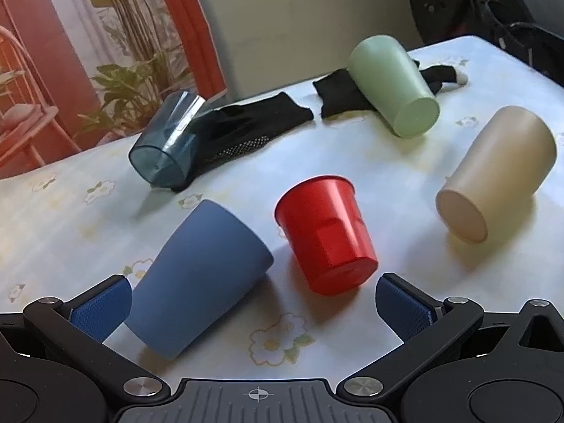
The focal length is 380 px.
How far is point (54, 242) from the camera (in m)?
0.38
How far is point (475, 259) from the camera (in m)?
0.24
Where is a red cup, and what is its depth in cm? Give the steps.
Pixel: (320, 217)
Edge pixels: (305, 181), (348, 289)
Apparent size = √((348 − 305)² + (289 − 181)²) = 116 px
Real size ≈ 8.1 cm
Depth = focal length × real size / apparent size = 380 × 8.1 / 116 = 26.5 cm
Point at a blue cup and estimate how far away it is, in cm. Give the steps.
Pixel: (214, 258)
Edge pixels: (160, 252), (226, 312)
Apparent size = √((226 − 160)² + (312 − 252)²) = 89 px
Real size ≈ 6.1 cm
Depth = focal length × real size / apparent size = 380 × 6.1 / 89 = 26.0 cm
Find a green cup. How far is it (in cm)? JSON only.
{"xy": [384, 72], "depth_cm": 34.9}
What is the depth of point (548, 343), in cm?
6.3
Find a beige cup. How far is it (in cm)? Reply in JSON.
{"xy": [506, 163], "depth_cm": 22.6}
